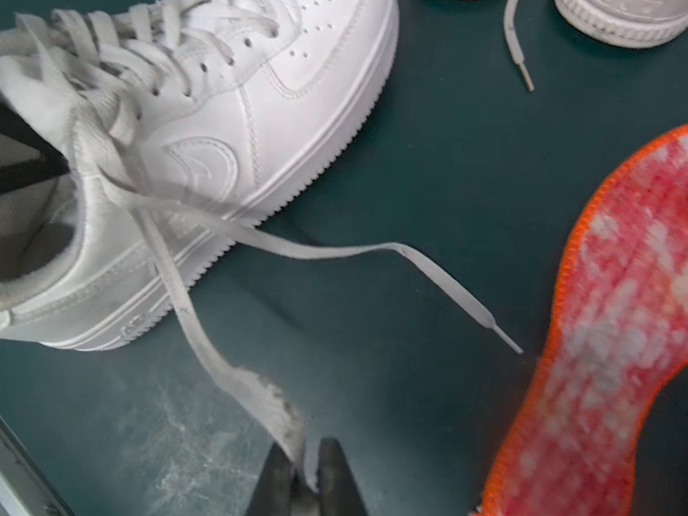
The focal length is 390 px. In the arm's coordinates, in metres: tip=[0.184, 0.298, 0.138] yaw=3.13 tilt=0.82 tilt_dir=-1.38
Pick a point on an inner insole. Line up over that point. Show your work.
Inner insole: pixel (634, 324)
Spot straight below the gripper: (312, 471)
Error right in the picture ≈ 0.138 m
Error up in the picture ≈ 0.048 m
Picture right, in the arm's axes = (cos(yaw), sin(yaw)) = (cos(3.13), sin(3.13)) = (-1.000, 0.012)
Picture up, in the arm's axes = (-sin(yaw), cos(yaw)) = (-0.012, -1.000)
Move = error right · picture right + error up · picture up = 0.138 · (-1.000, 0.012) + 0.048 · (-0.012, -1.000) = (-0.139, -0.046) m
New position = tip + move = (0.184, 0.298) + (-0.139, -0.046) = (0.045, 0.252) m
Distance to move = √((-0.139)² + (-0.046)²) = 0.146 m
Already lined up (within 0.02 m)? 0.146 ≥ 0.02, so no
